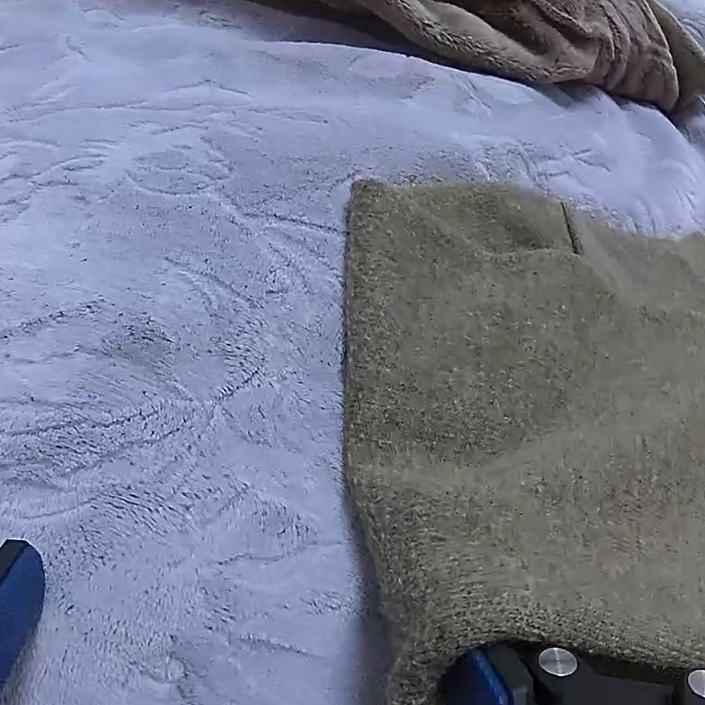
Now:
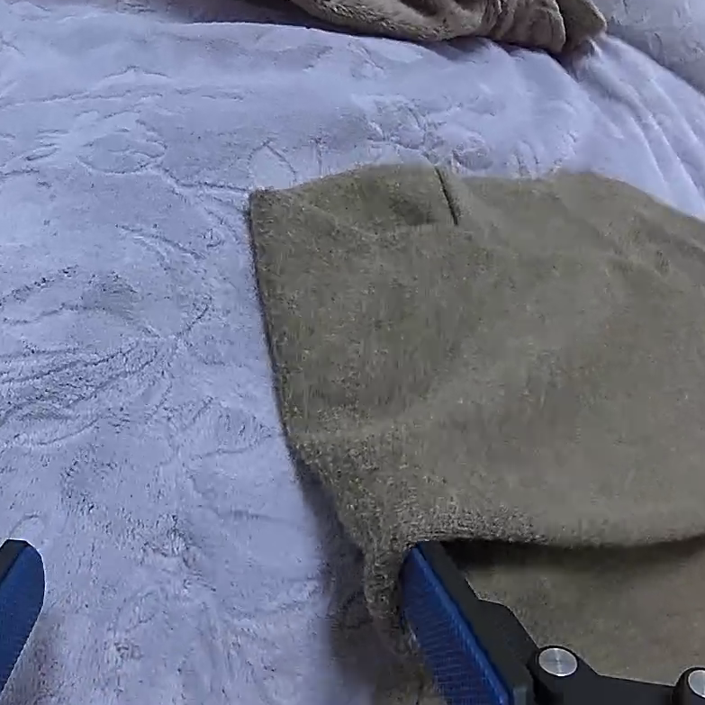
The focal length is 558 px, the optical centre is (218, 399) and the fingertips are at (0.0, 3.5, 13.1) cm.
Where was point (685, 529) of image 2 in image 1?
out of view
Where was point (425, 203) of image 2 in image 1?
[545, 234]
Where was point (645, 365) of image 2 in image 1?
out of view
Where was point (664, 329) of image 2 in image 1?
out of view
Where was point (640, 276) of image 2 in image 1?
out of view
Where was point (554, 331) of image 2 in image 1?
[673, 399]
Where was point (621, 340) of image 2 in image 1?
out of view
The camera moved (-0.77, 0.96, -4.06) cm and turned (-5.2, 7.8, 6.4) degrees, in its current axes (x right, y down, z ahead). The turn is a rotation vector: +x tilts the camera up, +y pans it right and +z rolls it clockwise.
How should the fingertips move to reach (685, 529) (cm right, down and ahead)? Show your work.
Match in image 1: out of view, so can't triangulate
Depth ≈ 14.7 cm
Right of the camera ≈ 17.2 cm
Down from the camera ≈ 4.8 cm
From the fingertips = (right, down, depth) − fingertips = (17.2, 4.8, 14.7) − (0.0, 3.5, 13.1) = (17.2, 1.3, 1.6) cm
Between the fingers? no
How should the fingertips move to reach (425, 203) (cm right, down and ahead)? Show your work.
Match in image 1: (545, 234)
Lens distortion: too large to triangulate
Depth ≈ 20.6 cm
Right of the camera ≈ 8.4 cm
Down from the camera ≈ -8.0 cm
From the fingertips = (right, down, depth) − fingertips = (8.4, -8.0, 20.6) − (0.0, 3.5, 13.1) = (8.4, -11.5, 7.5) cm
Between the fingers? no
